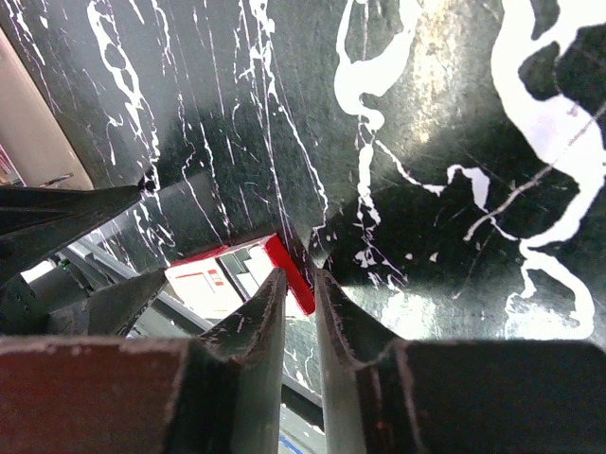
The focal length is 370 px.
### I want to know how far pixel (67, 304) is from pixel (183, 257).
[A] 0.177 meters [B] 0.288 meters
B

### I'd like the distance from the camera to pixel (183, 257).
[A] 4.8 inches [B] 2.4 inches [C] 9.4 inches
C

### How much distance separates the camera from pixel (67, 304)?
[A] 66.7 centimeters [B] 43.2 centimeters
B

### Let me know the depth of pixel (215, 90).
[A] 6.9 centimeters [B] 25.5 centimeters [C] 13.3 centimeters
C

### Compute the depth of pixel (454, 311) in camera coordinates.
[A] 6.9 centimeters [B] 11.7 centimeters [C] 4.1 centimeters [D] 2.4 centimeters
B

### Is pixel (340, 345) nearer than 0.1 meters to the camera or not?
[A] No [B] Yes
B

